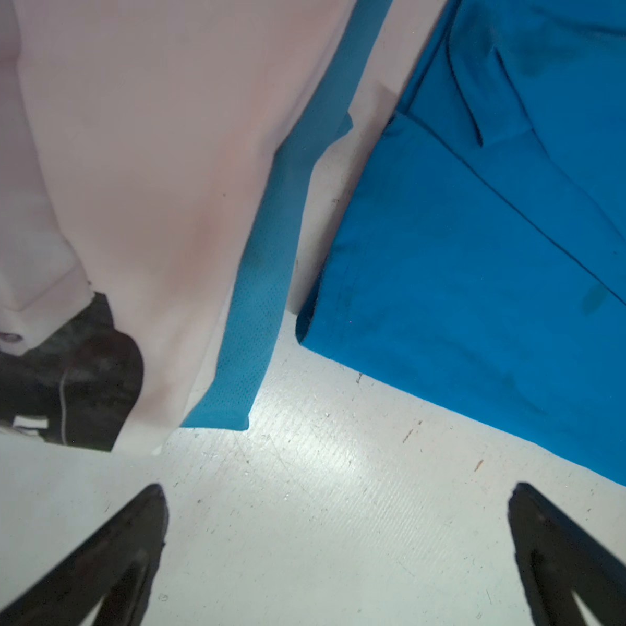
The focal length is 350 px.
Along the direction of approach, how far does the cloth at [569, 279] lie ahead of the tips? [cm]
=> around 14.9 centimetres
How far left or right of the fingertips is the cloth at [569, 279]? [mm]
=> 155 millimetres to the right
